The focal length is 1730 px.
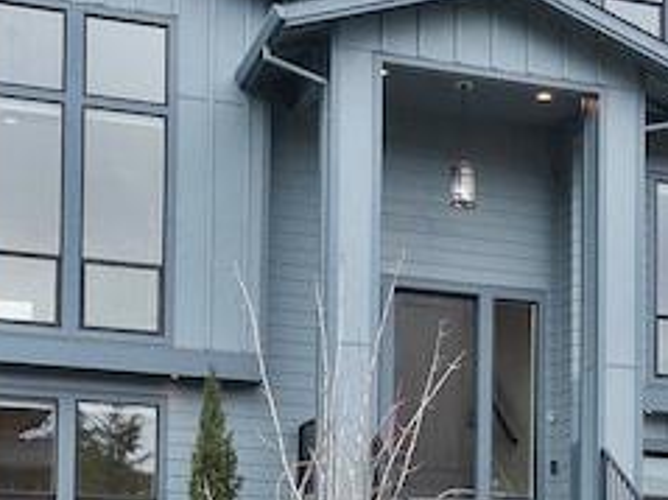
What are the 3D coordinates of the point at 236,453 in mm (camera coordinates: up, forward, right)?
(-1798, 15316, -859)

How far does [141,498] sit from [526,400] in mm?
4043

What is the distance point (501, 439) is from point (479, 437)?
0.78 metres

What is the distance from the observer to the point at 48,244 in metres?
15.5

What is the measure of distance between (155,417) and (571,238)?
4.43 metres

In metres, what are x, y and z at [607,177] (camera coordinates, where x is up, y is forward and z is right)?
(0.68, 16.16, 2.57)

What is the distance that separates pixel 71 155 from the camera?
15551 mm

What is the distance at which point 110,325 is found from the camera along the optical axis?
50.9ft

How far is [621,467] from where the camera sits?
1574 centimetres

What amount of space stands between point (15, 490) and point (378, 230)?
3922 mm

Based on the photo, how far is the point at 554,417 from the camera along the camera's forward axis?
16807 mm

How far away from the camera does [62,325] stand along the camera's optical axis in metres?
15.4

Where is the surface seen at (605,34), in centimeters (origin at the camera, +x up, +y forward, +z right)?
(199, 1591, 251)

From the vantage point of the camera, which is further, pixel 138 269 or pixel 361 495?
pixel 138 269

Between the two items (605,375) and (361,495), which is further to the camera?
(605,375)

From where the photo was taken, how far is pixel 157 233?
15766mm

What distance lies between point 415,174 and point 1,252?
4123 millimetres

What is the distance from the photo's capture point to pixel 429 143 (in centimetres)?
1710

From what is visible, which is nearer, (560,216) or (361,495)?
(361,495)

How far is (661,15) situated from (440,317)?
457cm

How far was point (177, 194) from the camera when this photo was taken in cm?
1577
